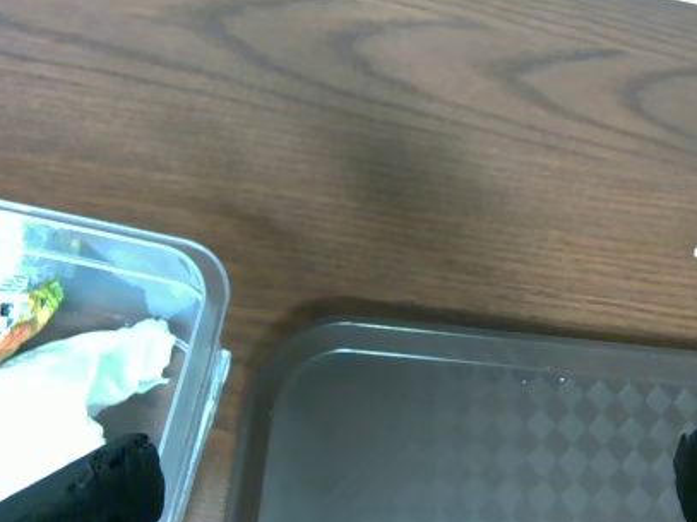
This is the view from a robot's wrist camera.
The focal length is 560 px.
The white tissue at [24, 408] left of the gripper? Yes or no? yes
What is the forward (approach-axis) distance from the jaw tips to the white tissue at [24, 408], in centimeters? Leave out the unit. 10.8
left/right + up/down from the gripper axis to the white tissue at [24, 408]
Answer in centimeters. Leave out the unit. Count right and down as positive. -16.1, 8.2
